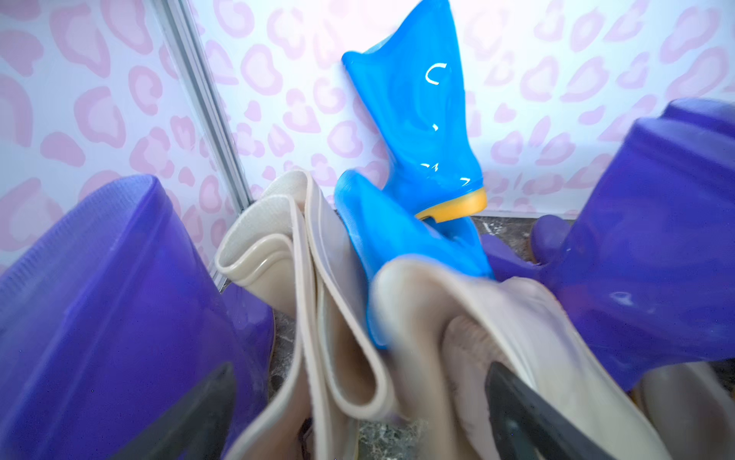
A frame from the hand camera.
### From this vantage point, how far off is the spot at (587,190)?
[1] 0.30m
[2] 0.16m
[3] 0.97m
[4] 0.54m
4

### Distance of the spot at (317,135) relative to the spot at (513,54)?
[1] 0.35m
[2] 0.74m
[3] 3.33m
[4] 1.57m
1

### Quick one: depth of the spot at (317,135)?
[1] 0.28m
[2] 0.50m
2

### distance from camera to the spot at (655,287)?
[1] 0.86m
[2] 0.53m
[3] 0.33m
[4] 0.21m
4

